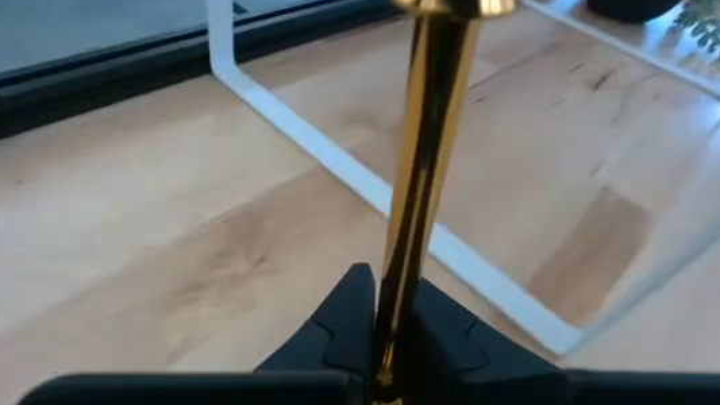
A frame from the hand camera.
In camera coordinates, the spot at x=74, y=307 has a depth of 13.5 cm.
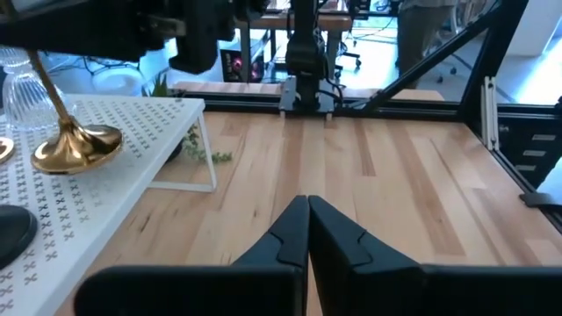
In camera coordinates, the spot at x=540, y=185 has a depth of 69.6 cm.
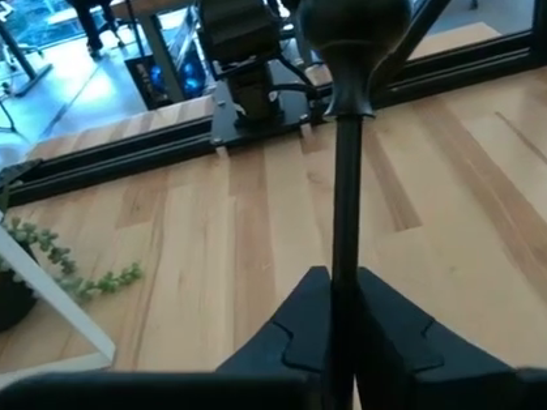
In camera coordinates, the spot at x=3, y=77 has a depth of 369.2 cm.
